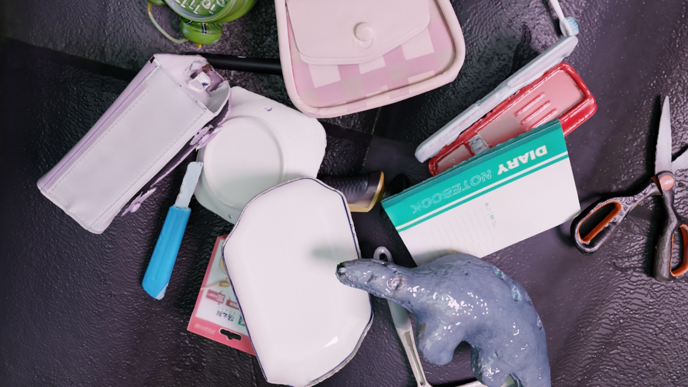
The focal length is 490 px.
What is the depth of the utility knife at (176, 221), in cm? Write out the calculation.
Edges: (195, 161), (150, 296)
Physical size parallel to the image plane ~ 18.2 cm
Size in pixels = sqrt((195 - 150)**2 + (296 - 161)**2) = 142 px
Distance = focal length * physical size / size in pixels = 490 * 18.2 / 142 = 62.8 cm
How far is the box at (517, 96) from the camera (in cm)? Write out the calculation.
Edges: (416, 158), (576, 40)
Physical size parallel to the image plane ~ 22.3 cm
Size in pixels = sqrt((576 - 416)**2 + (158 - 40)**2) = 199 px
Distance = focal length * physical size / size in pixels = 490 * 22.3 / 199 = 54.9 cm
